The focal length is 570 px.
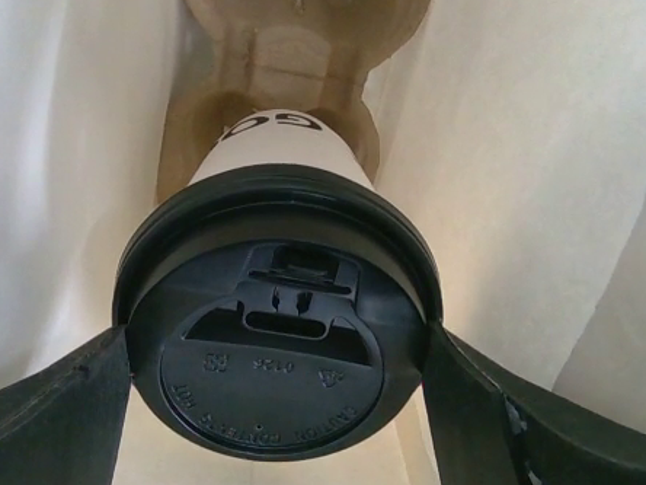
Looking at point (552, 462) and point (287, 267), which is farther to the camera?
point (287, 267)

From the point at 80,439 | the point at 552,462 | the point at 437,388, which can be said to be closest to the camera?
the point at 552,462

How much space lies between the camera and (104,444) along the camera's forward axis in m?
0.114

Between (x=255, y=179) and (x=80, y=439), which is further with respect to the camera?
(x=255, y=179)

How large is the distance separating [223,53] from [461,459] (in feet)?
0.686

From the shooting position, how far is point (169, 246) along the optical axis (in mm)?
135

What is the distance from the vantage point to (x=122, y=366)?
12.6cm

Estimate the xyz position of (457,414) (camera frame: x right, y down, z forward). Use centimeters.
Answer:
(2.6, 3.4, 11.4)

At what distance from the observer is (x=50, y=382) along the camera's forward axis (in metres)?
0.095

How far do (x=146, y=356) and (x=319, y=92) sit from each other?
17.2 cm

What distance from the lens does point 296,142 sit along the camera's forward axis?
18.2 centimetres

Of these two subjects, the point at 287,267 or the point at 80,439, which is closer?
the point at 80,439

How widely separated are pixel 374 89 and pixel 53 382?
21.7 cm

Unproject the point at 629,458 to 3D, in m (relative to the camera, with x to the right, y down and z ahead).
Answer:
(0.035, 0.024, 0.066)

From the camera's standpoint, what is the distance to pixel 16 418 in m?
0.079

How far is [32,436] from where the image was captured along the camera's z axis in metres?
0.081

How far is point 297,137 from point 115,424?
0.108m

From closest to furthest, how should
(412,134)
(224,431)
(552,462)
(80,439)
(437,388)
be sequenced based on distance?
1. (552,462)
2. (80,439)
3. (437,388)
4. (224,431)
5. (412,134)

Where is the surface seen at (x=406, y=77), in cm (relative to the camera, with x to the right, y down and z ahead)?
(3.8, -7.5, 26.6)

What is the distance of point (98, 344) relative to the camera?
0.117m

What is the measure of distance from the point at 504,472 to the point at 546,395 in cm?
1.4

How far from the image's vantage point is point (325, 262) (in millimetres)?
135
